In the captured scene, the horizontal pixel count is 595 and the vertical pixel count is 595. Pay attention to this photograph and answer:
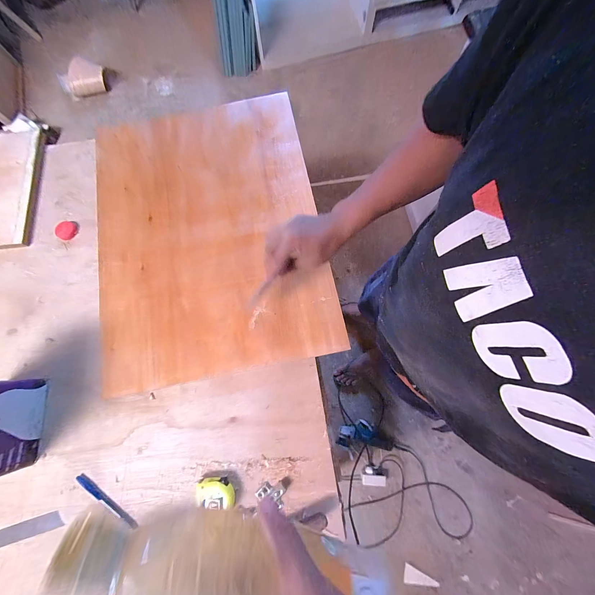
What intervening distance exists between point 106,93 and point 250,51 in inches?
43.05

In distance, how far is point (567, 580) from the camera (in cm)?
108.1

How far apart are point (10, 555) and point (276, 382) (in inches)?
22.26

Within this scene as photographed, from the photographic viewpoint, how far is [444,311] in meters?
0.251

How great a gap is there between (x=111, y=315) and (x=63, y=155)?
1.567 feet

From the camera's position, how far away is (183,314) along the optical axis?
0.564 metres

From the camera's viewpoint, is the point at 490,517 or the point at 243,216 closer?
the point at 243,216

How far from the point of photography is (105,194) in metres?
0.639

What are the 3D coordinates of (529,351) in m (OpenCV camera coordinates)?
(0.164, 0.039, 0.186)

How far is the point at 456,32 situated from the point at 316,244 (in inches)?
93.61

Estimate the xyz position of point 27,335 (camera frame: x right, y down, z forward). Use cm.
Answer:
(-60.6, 8.6, 58.9)

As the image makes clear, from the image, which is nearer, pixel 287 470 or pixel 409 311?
pixel 409 311

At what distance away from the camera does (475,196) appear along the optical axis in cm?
19.6

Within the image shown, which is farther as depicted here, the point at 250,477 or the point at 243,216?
the point at 243,216

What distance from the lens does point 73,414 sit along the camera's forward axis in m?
0.538

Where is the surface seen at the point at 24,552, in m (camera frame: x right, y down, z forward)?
(-0.498, 0.464, 0.476)

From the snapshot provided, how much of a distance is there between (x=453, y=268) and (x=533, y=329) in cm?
7.3

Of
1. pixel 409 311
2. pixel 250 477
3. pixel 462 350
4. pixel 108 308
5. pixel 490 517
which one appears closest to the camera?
pixel 462 350

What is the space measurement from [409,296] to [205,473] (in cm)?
49.6

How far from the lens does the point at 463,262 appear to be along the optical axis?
0.709ft

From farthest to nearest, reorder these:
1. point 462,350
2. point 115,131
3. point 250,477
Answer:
point 115,131 > point 250,477 > point 462,350

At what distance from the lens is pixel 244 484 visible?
0.497 metres

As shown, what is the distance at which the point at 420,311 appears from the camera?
0.949ft
